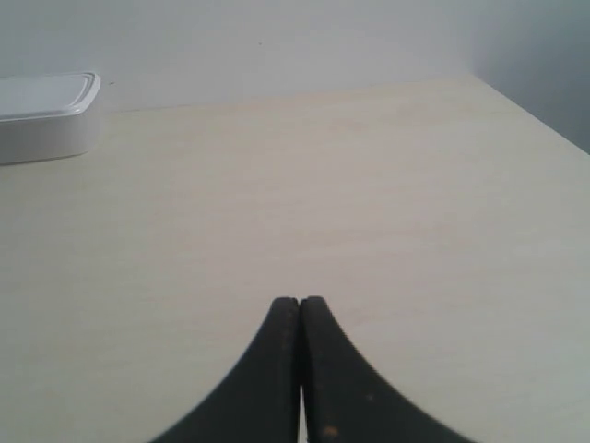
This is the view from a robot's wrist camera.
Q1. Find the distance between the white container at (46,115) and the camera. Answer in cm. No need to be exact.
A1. About 52 centimeters.

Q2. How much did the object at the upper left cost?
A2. The photo can't show what it cost.

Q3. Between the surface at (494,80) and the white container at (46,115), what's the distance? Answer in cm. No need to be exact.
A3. About 66 centimeters.

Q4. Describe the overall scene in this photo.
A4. A pale, wood-look surface fills most of the view, with plain grey-blue areas beyond its edges. A whitish, box-like object with rounded corners is partly visible at the upper left. The dark tips of a gripper point into the view from the bottom.

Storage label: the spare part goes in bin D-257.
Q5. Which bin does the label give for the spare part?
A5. The label gives bin D-257.

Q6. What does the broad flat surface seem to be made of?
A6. Wood or a wood-look laminate

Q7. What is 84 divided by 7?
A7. It is 12

